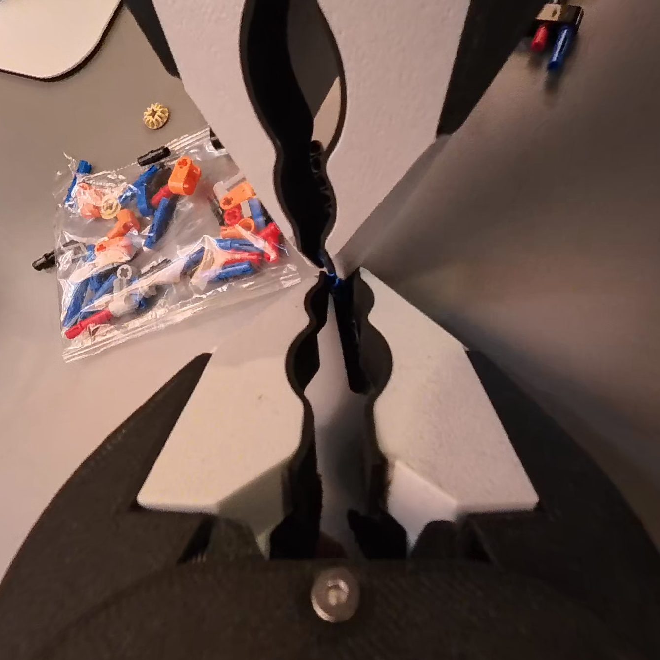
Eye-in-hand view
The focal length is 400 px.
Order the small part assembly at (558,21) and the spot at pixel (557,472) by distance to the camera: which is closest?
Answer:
the spot at pixel (557,472)
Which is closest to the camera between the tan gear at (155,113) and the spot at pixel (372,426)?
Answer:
the spot at pixel (372,426)
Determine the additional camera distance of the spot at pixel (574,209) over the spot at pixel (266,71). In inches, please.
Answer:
2.1 inches
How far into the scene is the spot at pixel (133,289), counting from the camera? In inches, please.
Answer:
6.7 inches
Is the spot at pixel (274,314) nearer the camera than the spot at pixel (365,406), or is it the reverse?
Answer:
the spot at pixel (274,314)
